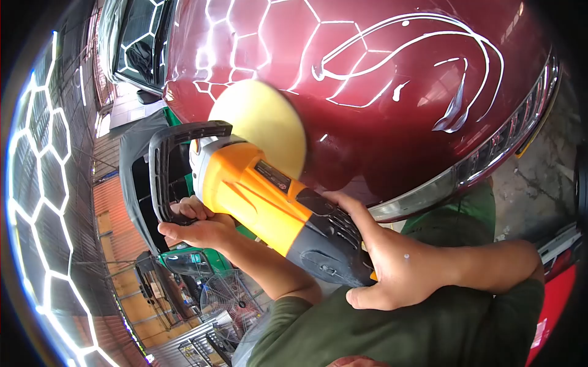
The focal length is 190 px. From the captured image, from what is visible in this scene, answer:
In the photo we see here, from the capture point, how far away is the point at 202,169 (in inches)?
7.98

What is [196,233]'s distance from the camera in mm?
239

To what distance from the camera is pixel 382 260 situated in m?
0.161

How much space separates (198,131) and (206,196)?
79 mm

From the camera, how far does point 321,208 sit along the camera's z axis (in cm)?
19.0

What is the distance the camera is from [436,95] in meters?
0.265

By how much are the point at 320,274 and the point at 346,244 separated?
0.044 meters

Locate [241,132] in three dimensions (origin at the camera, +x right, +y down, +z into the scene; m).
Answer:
(-0.102, -0.096, 0.308)

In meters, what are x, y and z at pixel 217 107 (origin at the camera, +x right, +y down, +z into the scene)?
(-0.168, -0.161, 0.331)

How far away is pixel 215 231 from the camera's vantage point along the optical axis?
268mm

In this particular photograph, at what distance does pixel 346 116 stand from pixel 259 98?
0.170m

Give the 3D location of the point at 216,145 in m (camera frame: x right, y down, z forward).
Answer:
(-0.101, -0.050, 0.206)

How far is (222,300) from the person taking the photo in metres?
2.589

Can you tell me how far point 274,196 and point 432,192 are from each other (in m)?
0.404

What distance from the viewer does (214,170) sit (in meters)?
0.196

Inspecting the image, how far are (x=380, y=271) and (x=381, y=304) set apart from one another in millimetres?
35

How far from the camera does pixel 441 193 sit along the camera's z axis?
0.379 meters
